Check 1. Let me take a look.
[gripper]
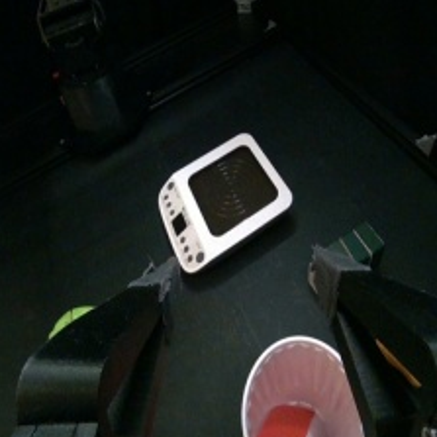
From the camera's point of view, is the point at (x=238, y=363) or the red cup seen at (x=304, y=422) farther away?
the point at (x=238, y=363)
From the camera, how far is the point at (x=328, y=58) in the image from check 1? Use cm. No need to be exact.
around 61 cm
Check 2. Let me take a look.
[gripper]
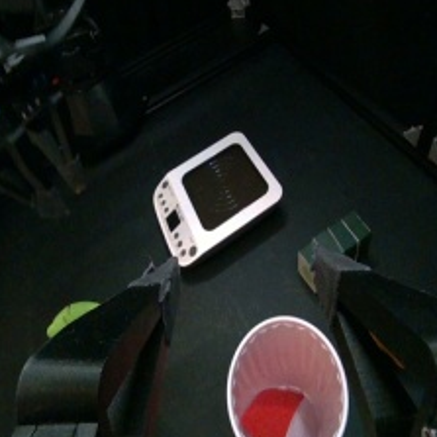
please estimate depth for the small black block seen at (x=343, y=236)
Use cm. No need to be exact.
around 40 cm
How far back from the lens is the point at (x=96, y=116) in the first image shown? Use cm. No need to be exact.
around 59 cm
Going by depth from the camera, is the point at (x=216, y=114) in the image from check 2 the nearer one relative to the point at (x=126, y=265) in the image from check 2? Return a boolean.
false
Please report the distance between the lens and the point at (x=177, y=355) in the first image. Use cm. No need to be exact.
around 40 cm
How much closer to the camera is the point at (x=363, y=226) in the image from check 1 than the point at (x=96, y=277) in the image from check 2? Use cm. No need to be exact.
10 cm
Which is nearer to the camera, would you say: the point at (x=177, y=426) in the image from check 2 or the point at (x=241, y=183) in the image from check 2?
the point at (x=177, y=426) in the image from check 2
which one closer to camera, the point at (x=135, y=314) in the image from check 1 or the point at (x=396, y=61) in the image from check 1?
the point at (x=135, y=314) in the image from check 1
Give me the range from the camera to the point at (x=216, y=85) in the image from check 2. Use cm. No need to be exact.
around 70 cm
